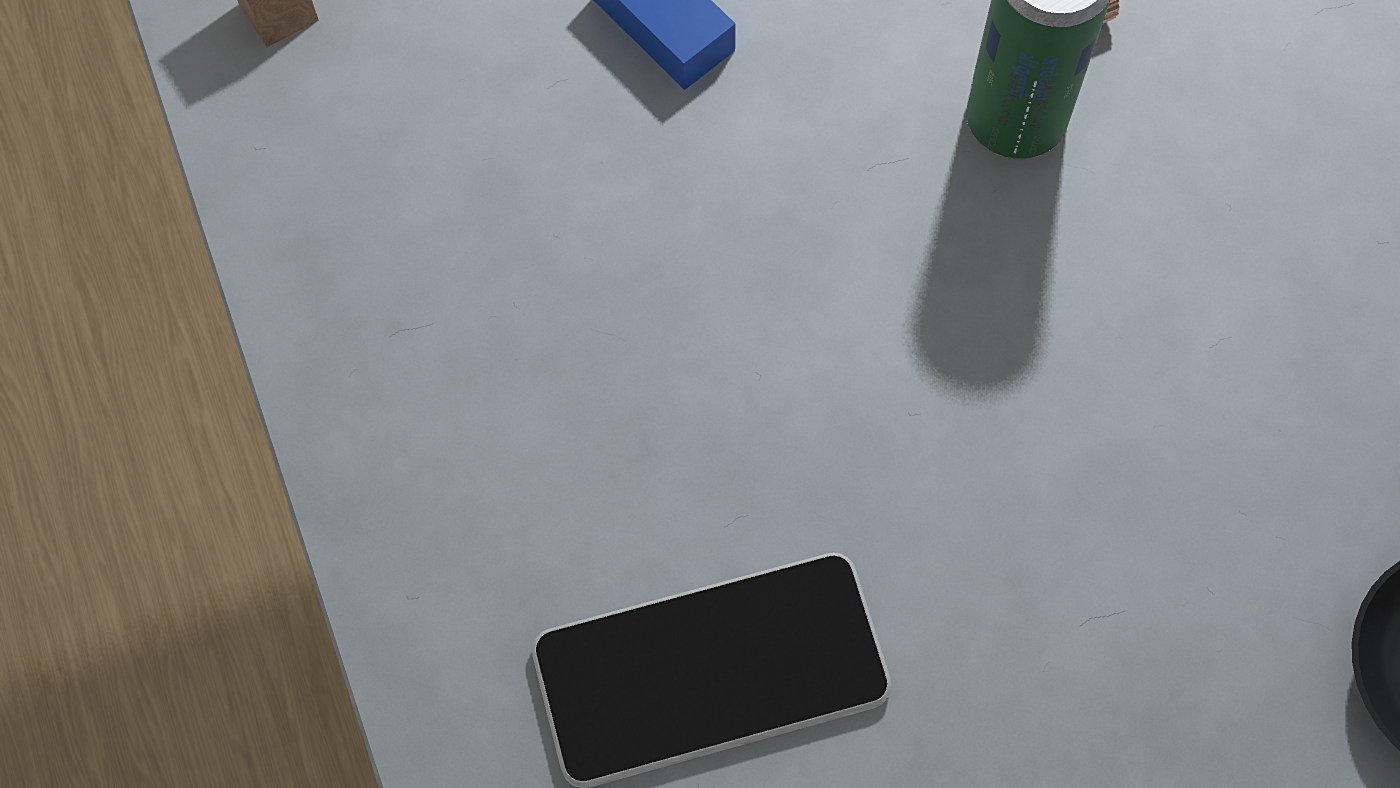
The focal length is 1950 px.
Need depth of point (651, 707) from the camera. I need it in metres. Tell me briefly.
From where the picture was taken, point (651, 707) is about 0.891 m away.
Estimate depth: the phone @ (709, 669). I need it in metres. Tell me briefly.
The distance between the lens and the phone @ (709, 669) is 0.898 m.
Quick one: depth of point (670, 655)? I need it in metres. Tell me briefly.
Point (670, 655) appears at a camera distance of 0.900 m.
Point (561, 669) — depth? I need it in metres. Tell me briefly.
From where the picture was taken, point (561, 669) is about 0.898 m away.
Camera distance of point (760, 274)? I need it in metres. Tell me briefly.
The z-distance from the camera to point (760, 274) is 0.980 m.
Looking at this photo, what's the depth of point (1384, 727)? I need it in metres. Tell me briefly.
The z-distance from the camera to point (1384, 727) is 0.872 m.
